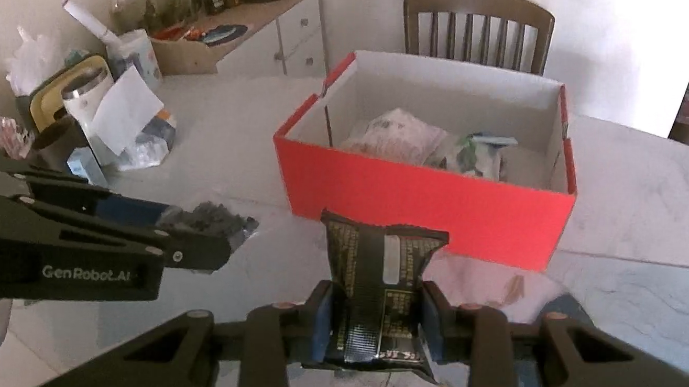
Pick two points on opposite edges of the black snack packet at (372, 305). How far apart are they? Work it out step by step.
Physical size ≈ 5.1 cm
Edge pixels: (362, 370), (385, 226)
Apparent size = sqrt((385 - 362)^2 + (370 - 226)^2) = 146 px
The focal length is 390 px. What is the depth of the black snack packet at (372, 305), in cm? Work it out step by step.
Depth = focal length * physical size / apparent size = 390 * 5.1 / 146 = 13.6 cm
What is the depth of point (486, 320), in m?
0.088
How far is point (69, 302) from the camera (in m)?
0.339
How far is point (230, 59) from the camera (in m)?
0.763
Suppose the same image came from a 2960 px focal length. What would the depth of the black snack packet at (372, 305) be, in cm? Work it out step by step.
Depth = focal length * physical size / apparent size = 2960 * 5.1 / 146 = 103.4 cm
